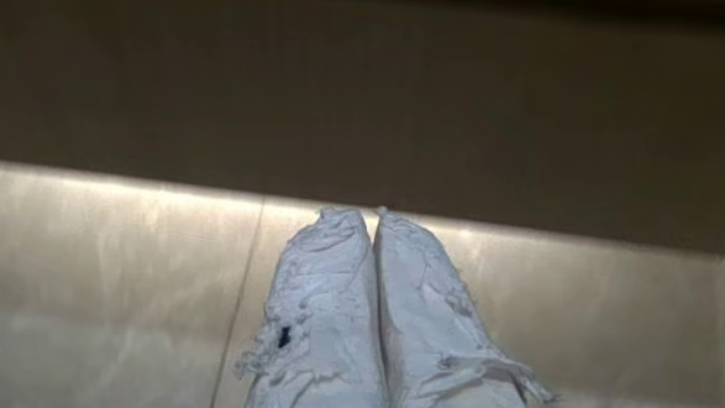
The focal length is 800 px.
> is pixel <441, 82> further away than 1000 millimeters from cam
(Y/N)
N
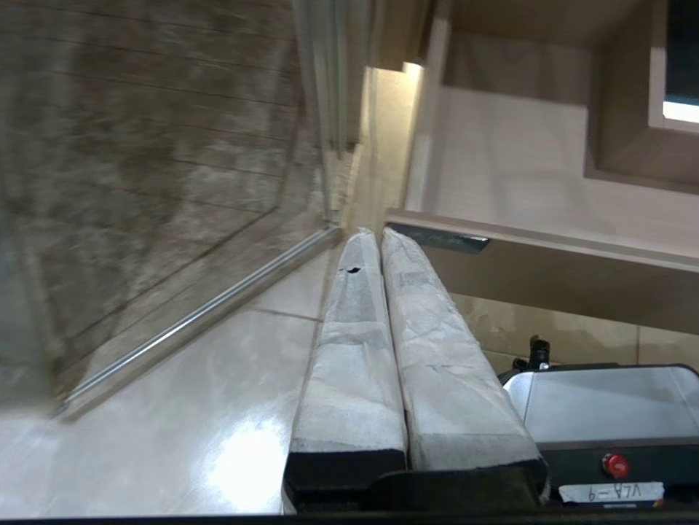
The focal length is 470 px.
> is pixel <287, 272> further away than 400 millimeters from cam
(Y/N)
Y
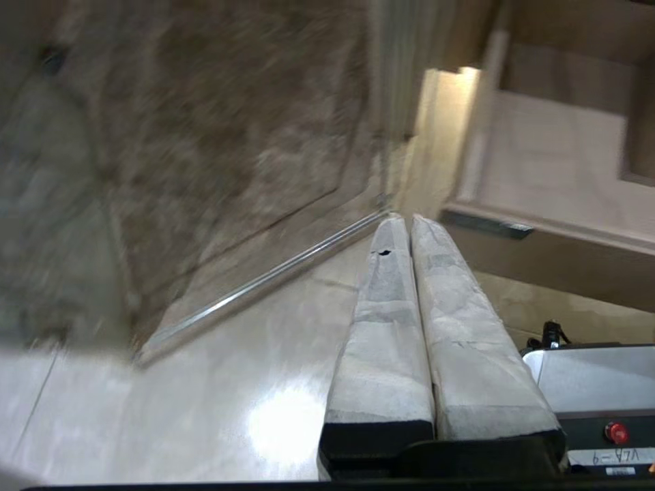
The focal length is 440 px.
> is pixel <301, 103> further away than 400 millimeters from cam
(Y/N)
Y
